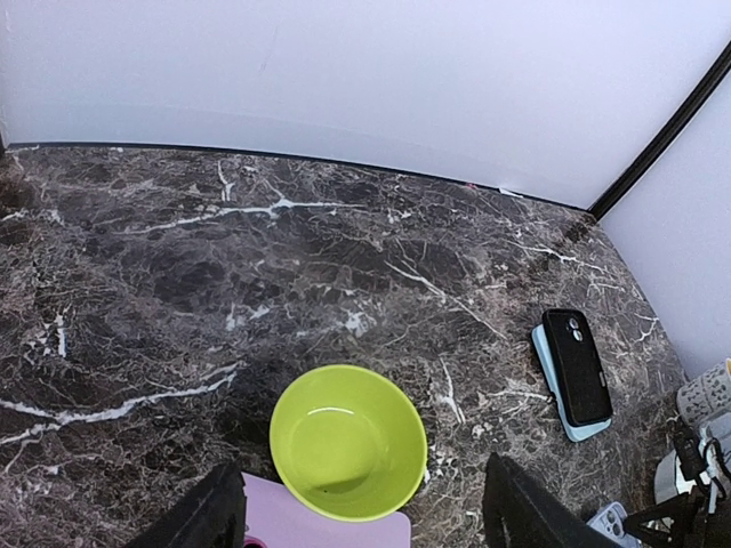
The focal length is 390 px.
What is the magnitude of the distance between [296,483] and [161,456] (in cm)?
9.9

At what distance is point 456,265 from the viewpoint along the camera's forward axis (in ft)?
1.590

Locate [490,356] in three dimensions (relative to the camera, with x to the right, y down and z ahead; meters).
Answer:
(0.149, 0.090, 0.412)

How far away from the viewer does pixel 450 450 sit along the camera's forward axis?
324 mm

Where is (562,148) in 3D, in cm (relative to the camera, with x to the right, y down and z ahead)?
(39.4, -24.1, 65.1)

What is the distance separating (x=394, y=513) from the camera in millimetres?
264

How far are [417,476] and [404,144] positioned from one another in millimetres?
457

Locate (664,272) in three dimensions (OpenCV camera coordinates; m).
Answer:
(0.709, -0.008, 0.710)

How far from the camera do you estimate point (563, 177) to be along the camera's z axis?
72.3 centimetres

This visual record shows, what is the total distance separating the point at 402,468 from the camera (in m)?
0.268

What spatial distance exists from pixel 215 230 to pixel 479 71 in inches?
16.05

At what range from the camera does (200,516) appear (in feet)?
0.215

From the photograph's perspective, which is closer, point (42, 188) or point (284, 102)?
point (42, 188)

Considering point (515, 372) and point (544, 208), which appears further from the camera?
point (544, 208)

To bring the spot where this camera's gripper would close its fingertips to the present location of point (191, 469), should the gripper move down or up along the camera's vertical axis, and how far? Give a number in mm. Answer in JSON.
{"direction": "down", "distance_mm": 84}

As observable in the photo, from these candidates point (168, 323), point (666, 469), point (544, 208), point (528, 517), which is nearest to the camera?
point (528, 517)

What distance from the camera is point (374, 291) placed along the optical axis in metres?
0.406

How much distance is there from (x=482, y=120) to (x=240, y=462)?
558mm

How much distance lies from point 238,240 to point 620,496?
54.0 cm

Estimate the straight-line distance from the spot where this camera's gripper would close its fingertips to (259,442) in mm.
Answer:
207

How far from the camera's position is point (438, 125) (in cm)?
54.2

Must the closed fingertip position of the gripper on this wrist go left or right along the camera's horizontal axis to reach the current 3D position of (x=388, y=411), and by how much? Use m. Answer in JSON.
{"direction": "right", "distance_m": 0.023}

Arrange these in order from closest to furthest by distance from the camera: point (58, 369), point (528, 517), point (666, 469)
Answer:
1. point (528, 517)
2. point (58, 369)
3. point (666, 469)

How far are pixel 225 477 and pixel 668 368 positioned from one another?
80.1 centimetres

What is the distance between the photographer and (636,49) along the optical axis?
1.577ft

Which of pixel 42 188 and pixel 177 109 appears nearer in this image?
pixel 42 188

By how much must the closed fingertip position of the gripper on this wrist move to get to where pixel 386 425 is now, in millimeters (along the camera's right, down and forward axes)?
(22, 64, 201)
